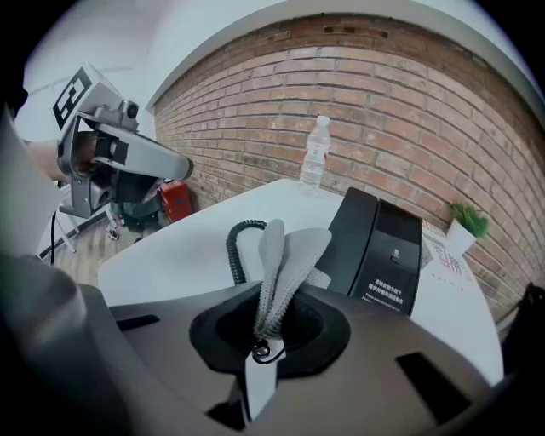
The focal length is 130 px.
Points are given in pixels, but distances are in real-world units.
pixel (275, 123) to pixel (187, 147) straight line - 87.6 cm
pixel (187, 147) depth value - 88.8 cm
range to pixel (226, 127) - 59.2 cm
range to pixel (235, 120) - 54.7 cm
camera range to pixel (281, 129) - 45.6 cm
estimated 3D distance, pixel (226, 127) to pixel (235, 120) - 7.5 cm
